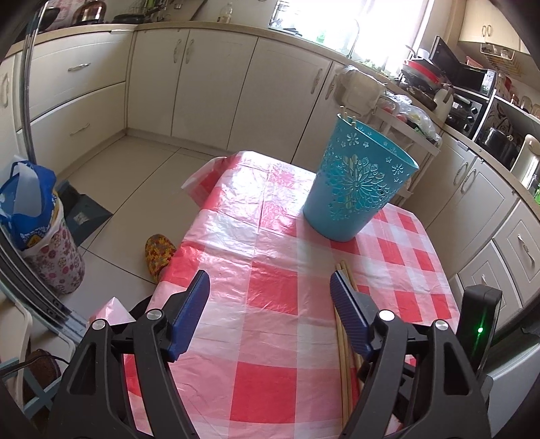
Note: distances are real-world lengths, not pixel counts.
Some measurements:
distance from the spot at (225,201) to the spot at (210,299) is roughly 14.6 centimeters
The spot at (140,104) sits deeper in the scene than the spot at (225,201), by 65.3 centimeters.
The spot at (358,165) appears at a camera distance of 22.0 centimeters.
